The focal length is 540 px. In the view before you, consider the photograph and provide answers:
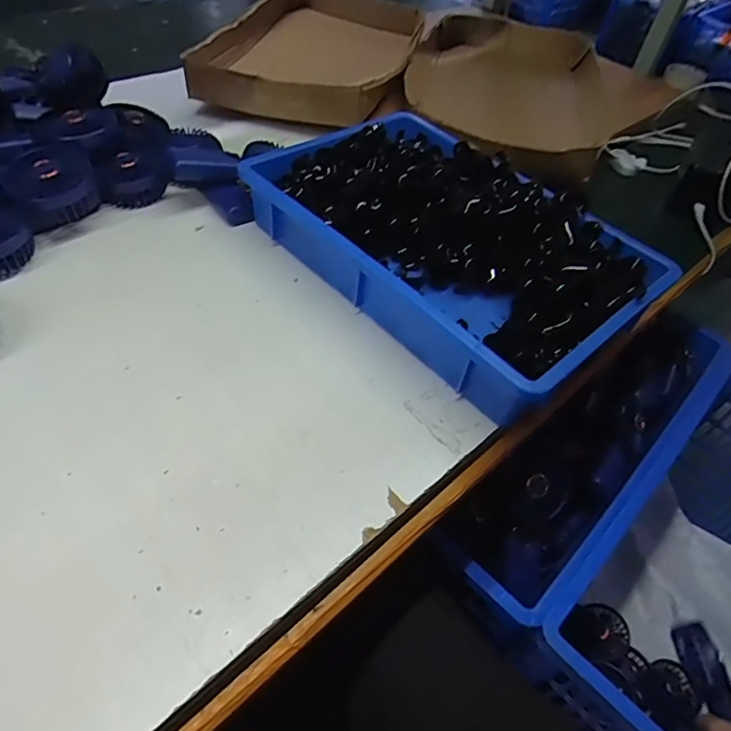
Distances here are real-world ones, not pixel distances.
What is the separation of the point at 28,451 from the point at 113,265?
25.4cm

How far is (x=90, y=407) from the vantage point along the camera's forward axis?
0.481 metres

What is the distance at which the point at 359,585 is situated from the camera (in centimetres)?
41.9

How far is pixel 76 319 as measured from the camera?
1.818 feet

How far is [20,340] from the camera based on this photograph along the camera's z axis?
526 mm

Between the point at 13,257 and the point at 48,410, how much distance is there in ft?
0.658

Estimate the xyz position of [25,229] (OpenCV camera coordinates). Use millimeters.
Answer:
(-362, -145, 576)

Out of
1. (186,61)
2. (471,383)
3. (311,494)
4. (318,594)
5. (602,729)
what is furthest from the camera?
(186,61)

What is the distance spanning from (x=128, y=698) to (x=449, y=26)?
1.402 m

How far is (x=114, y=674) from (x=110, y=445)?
0.178m

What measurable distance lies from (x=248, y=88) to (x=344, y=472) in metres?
0.674

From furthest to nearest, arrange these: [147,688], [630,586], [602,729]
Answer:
[630,586], [602,729], [147,688]

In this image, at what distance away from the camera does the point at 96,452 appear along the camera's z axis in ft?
1.476

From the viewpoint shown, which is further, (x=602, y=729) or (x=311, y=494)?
(x=602, y=729)

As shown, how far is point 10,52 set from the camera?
3.430 ft

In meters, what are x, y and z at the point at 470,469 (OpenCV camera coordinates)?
(0.097, 0.095, 0.497)

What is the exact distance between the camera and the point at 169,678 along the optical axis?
34.9 cm

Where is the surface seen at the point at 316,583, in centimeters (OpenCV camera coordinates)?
(-3.6, 16.1, 39.8)

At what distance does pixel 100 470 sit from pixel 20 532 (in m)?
0.068

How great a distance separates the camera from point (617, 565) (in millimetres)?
1046

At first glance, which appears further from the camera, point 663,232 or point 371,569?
point 663,232

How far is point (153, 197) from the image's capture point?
695 mm

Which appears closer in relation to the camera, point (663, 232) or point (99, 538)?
point (99, 538)
